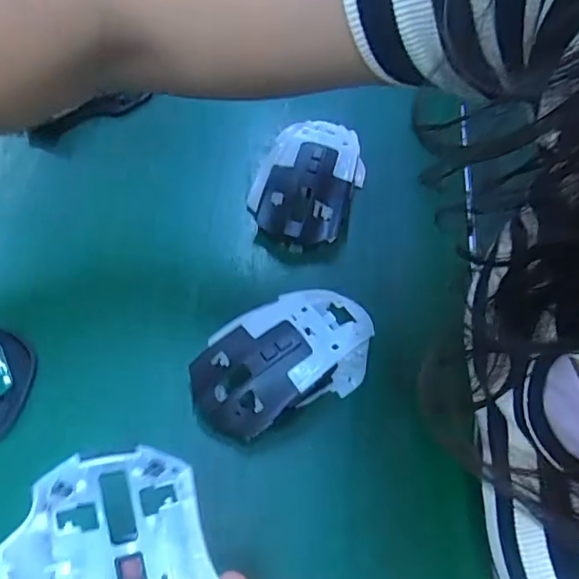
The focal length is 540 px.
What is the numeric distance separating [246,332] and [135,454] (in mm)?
123

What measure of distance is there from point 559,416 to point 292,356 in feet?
0.419

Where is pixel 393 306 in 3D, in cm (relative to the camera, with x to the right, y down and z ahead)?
(6.6, 1.4, 35.8)

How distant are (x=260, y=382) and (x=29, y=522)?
0.143m

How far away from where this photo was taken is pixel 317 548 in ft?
1.015

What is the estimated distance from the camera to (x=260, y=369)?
28.3 cm

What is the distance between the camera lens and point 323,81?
0.271 metres

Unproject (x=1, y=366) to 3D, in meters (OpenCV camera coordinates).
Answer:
(-0.163, 0.045, 0.292)

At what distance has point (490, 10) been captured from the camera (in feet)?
0.689

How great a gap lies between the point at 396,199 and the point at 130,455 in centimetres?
26.8

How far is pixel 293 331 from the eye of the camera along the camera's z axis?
295mm

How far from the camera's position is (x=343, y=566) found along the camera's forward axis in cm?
30.2

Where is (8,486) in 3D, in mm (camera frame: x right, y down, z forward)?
(-153, 107, 271)

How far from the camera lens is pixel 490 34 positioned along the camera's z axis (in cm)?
21.5

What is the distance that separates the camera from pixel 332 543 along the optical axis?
309mm

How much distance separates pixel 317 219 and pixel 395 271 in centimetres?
6.2

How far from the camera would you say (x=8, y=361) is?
0.968ft
